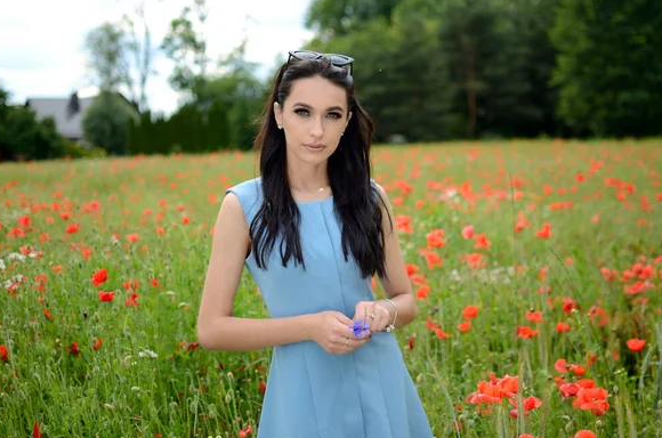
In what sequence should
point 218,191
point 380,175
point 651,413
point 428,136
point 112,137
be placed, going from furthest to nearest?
point 428,136 → point 112,137 → point 380,175 → point 218,191 → point 651,413

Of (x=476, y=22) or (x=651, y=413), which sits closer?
(x=651, y=413)

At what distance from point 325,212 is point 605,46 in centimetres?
3271

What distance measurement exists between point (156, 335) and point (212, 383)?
11.3 inches

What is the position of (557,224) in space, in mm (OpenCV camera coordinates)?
(2027, 46, 5949)

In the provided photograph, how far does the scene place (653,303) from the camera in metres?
3.67

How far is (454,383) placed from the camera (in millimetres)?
2897

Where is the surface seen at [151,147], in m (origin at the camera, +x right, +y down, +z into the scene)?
(-6.96, -2.76, 25.75)

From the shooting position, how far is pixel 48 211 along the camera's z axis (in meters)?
4.55

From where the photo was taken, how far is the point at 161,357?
2.62 metres

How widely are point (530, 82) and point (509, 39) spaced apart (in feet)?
10.0

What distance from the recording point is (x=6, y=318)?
2434 millimetres

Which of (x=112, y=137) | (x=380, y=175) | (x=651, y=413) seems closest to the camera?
(x=651, y=413)

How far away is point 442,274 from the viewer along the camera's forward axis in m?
4.13

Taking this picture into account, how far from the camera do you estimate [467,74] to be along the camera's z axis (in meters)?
39.6

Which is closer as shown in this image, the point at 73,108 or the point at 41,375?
the point at 41,375

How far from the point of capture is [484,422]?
2.24 m

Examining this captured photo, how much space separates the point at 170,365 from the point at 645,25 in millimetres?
32413

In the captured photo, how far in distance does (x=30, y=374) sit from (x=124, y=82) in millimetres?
32385

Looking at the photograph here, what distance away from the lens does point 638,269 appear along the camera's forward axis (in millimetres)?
3343

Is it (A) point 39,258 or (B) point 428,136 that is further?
(B) point 428,136

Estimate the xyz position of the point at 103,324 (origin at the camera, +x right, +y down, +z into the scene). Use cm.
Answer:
(-83, 38, 241)

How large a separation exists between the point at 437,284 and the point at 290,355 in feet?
7.38
